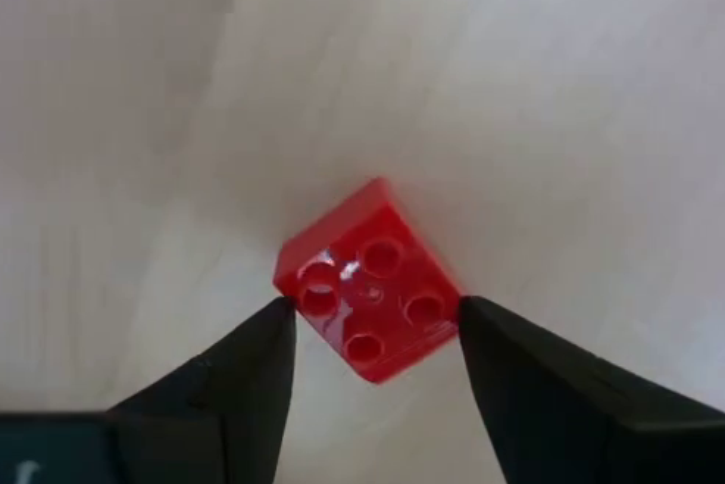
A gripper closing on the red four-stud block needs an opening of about 2.8 centimeters.
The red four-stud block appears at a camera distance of 10.0 centimeters.
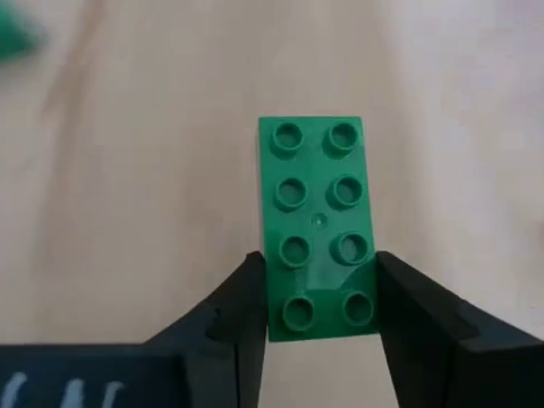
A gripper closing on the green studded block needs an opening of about 2.9 centimeters.
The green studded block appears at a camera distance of 9.6 centimeters.
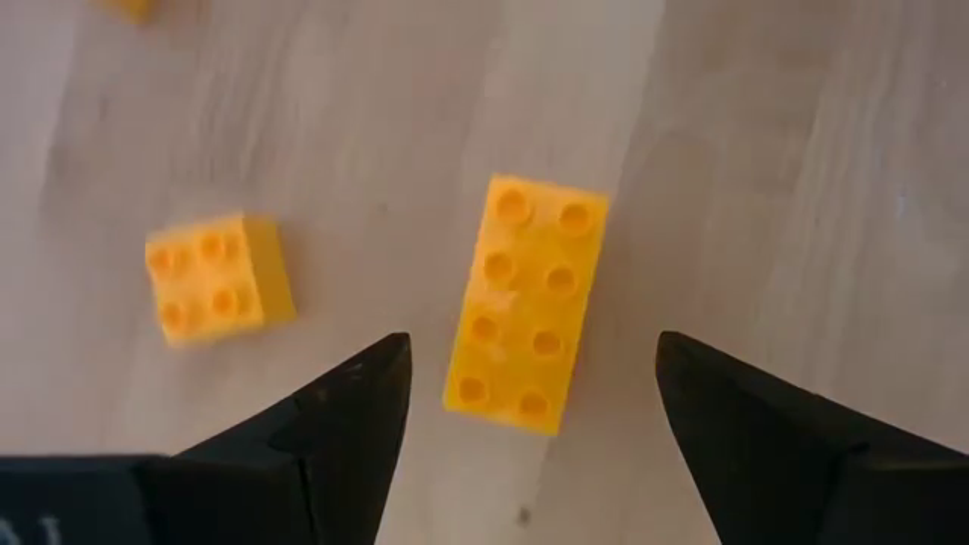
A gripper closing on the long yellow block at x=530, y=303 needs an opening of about 3.4 centimeters.
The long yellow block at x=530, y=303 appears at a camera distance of 13.9 centimeters.
